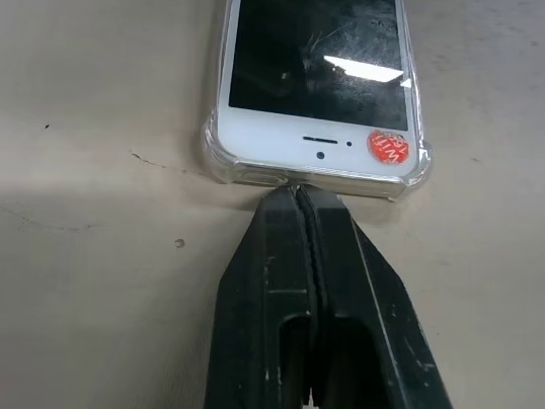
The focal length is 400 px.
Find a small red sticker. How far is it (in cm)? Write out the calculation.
Pixel: (390, 147)
Endpoints: (366, 144), (408, 152)
Size in pixels = √((408 - 366)² + (152 - 144)²) = 43 px
True size ≈ 1.2 cm
Distance from the camera = focal length × true size / size in pixels = 400 × 1.2 / 43 = 11.2 cm
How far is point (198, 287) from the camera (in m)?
0.090
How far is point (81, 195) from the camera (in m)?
0.096
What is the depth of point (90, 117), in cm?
10.5
